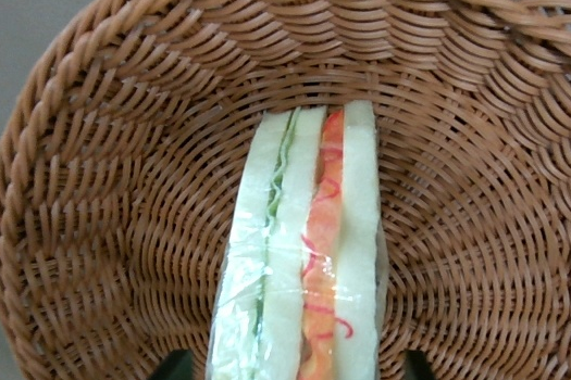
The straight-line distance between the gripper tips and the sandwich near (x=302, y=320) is 1.8 inches.
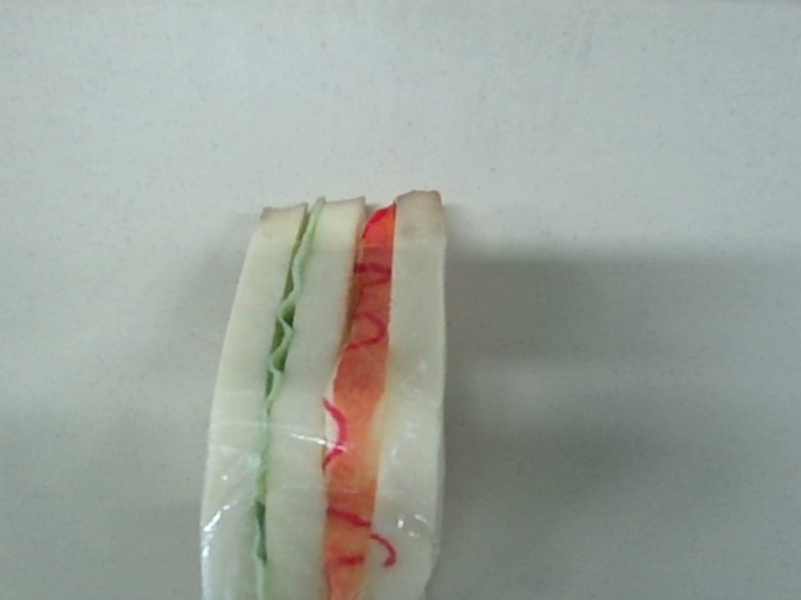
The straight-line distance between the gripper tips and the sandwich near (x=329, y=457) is 2.0 inches.
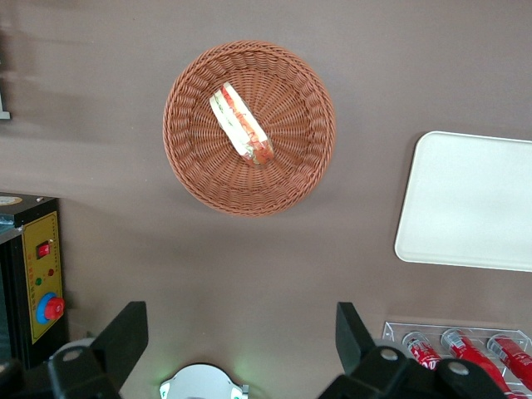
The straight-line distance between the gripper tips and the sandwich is 15.0 inches.
